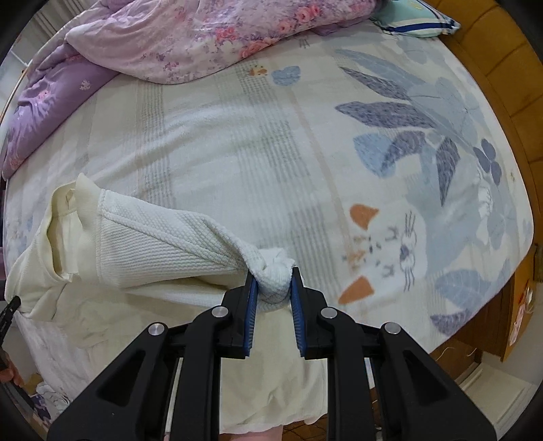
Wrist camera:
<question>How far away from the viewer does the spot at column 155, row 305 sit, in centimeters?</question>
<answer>about 27.6 cm</answer>
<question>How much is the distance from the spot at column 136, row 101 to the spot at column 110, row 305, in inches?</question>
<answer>about 17.1 in</answer>
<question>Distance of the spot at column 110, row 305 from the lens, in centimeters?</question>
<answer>about 27.9 cm</answer>
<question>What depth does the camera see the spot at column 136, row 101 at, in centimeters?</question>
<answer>about 34.4 cm</answer>
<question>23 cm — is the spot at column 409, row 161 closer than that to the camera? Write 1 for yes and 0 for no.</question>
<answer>0</answer>
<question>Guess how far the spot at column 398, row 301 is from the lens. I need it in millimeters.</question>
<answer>about 294 mm</answer>
